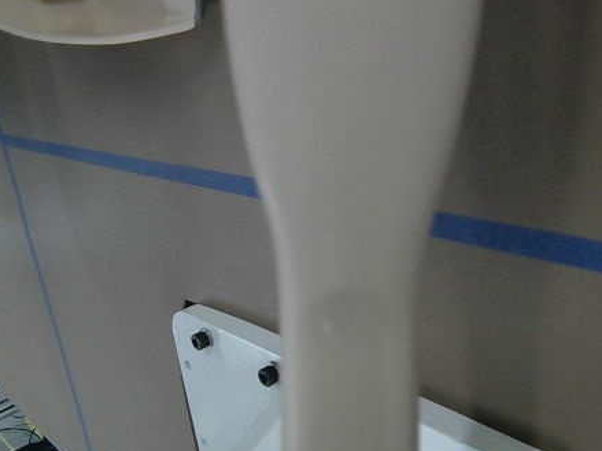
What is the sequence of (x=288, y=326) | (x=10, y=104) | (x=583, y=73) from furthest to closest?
(x=10, y=104) → (x=583, y=73) → (x=288, y=326)

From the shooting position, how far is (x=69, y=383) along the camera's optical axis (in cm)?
64.2

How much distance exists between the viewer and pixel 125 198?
0.410 metres

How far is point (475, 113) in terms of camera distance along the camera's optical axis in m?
0.208

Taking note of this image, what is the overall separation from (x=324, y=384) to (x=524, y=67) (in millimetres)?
119

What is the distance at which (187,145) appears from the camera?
338 mm

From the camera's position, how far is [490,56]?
199mm

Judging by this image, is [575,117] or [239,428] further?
[239,428]

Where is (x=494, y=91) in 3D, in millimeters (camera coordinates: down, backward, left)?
(-42, -201, -60)

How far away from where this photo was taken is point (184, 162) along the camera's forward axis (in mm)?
345

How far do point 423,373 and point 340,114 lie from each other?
0.154m

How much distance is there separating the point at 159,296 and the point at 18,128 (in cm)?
20.6

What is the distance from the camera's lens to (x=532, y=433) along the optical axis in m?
0.231

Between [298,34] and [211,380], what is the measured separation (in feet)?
0.890

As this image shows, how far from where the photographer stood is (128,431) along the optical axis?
0.556 metres

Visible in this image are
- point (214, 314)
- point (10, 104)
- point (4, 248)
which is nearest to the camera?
point (214, 314)

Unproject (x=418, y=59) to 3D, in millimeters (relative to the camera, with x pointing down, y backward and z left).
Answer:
(-37, -145, -26)

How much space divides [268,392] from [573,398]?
0.160 meters

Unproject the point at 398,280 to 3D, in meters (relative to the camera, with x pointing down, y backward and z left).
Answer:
(0.012, -0.141, -0.022)

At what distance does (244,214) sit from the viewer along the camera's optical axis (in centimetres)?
32.0

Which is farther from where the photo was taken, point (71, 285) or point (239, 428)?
point (71, 285)

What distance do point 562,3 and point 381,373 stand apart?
0.385 ft
